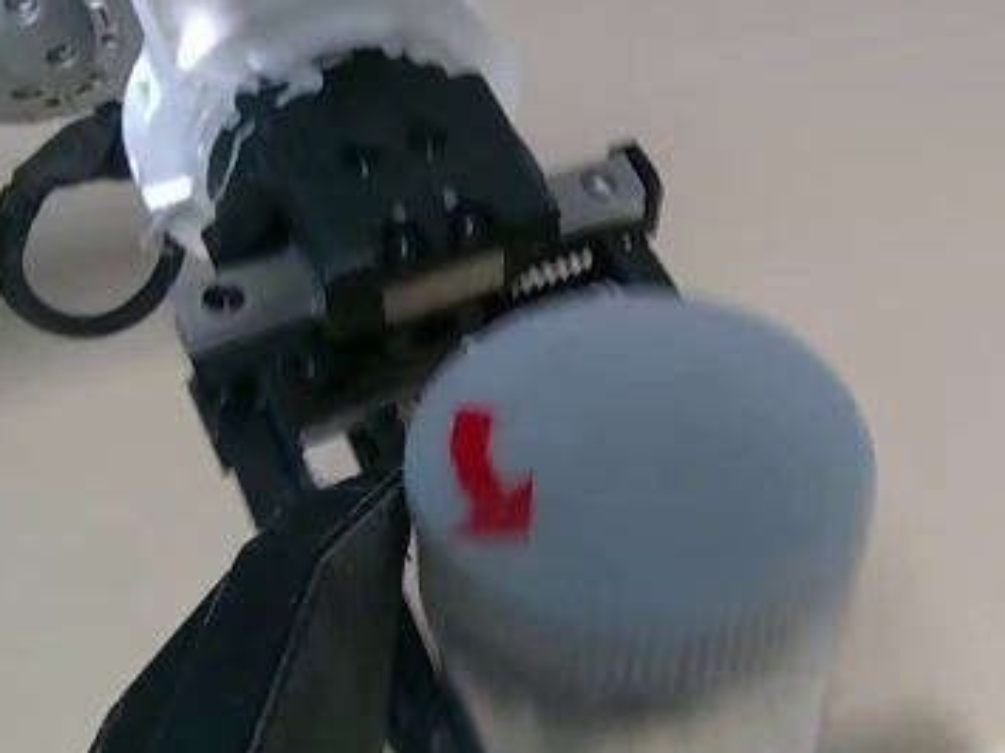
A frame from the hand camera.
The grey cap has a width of 5.0 cm.
